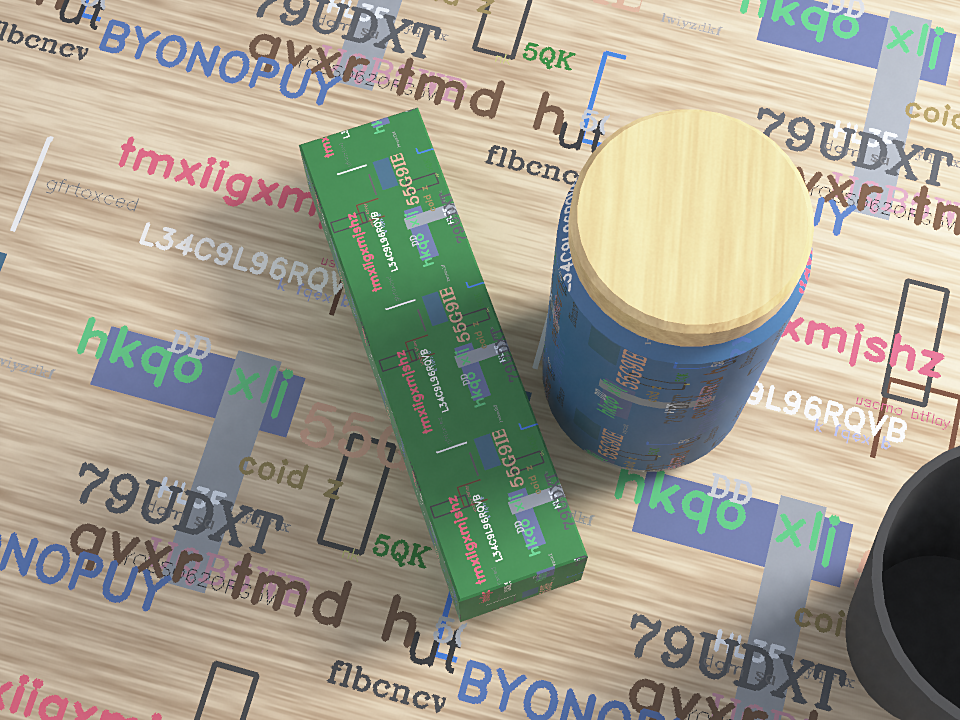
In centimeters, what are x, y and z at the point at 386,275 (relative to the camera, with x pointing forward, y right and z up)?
(57.8, -3.3, 3.0)

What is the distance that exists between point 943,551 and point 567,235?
0.650 feet

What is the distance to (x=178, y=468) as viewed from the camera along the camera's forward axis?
600 mm

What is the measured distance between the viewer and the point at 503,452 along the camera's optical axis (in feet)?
1.830

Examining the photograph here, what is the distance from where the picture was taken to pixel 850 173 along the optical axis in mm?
637

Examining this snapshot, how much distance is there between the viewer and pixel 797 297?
1.575 ft

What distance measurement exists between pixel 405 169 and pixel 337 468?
0.366 ft

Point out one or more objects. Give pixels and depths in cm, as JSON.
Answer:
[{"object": "jar", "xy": [672, 286], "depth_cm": 46.1}]

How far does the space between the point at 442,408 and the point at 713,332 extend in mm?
132

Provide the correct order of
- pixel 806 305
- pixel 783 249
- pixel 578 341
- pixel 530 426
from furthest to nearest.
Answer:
pixel 806 305 > pixel 530 426 > pixel 578 341 > pixel 783 249

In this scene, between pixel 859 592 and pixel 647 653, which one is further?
pixel 647 653

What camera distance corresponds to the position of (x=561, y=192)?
634 mm

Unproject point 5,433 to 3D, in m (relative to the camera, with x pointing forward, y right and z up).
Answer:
(0.604, -0.175, -0.027)

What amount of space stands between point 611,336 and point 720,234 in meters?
0.043

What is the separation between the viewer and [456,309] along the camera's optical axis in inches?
22.60

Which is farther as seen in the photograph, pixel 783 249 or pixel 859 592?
pixel 859 592

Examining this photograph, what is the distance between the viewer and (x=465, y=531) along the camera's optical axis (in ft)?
1.801

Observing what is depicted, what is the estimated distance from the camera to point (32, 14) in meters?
0.659
